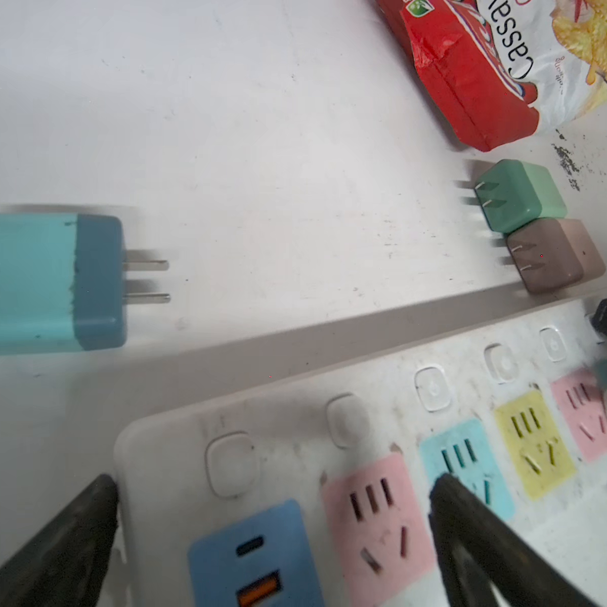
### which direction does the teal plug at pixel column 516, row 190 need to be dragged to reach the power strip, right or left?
left

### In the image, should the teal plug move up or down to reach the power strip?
down

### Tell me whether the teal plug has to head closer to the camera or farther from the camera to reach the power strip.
closer

